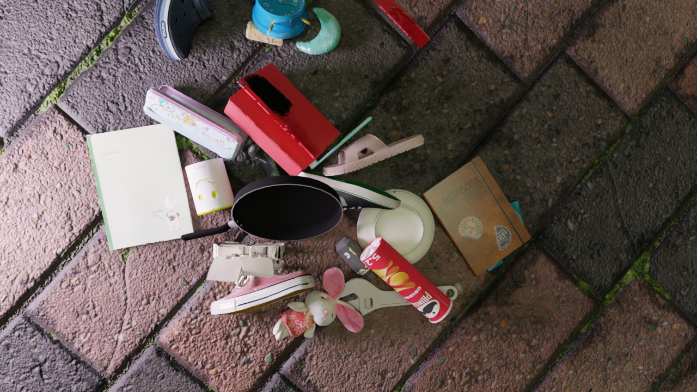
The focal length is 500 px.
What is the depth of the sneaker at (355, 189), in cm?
109.4
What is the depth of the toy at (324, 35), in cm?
110.4
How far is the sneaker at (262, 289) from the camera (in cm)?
106.3
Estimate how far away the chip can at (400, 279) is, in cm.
109.7
